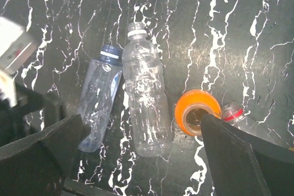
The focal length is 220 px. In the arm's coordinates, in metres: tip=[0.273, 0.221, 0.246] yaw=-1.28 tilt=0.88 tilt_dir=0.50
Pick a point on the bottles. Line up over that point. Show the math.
Bottles: pixel (147, 99)
Going straight down, the gripper lands at: (173, 99)
Offset right in the image ≈ -0.036 m
Offset up in the image ≈ 0.002 m
Image right, in the arm's axes = (cos(yaw), sin(yaw)) = (cos(-1.28), sin(-1.28)) = (0.287, -0.958)
Image up, in the arm's axes = (-sin(yaw), cos(yaw)) = (0.958, 0.287)
Move = offset right · image right + offset up · image up = -0.036 · (0.287, -0.958) + 0.002 · (0.958, 0.287) = (-0.008, 0.035) m
Target = tip + move = (0.273, 0.221) + (-0.008, 0.035) = (0.265, 0.256) m
Length of the move = √((-0.008)² + 0.035²) = 0.036 m
Lined up before the move (within 0.02 m)? 0.036 ≥ 0.02, so no
